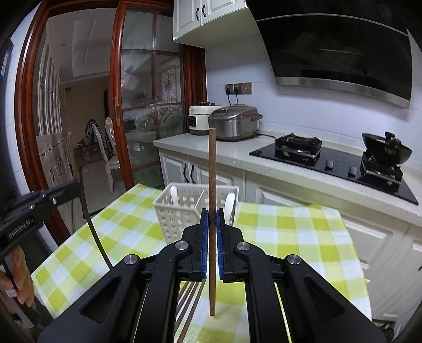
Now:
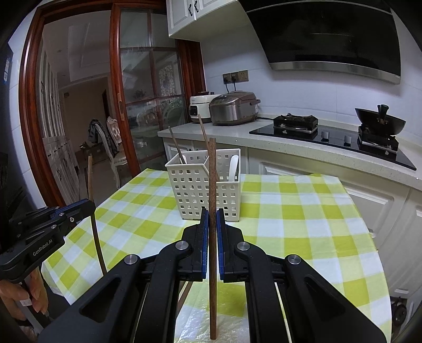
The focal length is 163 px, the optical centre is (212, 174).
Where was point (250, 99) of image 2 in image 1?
[252, 114]
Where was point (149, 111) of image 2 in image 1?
[148, 115]
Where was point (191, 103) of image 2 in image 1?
[190, 113]
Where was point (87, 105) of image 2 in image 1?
[88, 102]
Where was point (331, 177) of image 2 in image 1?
[331, 210]
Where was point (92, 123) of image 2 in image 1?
[89, 124]
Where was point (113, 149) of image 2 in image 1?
[108, 151]
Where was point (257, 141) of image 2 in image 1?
[256, 166]
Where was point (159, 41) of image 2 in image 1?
[162, 45]
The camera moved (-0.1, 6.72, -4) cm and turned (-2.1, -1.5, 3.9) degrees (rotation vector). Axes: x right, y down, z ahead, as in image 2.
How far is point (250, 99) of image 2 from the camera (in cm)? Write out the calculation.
Same point in image 1: (252, 114)
Lens distortion: too large to triangulate
Depth ≈ 97.2 cm
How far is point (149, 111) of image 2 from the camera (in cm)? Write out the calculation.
Same point in image 1: (148, 115)
Lens distortion: too large to triangulate
Depth ≈ 126.8 cm
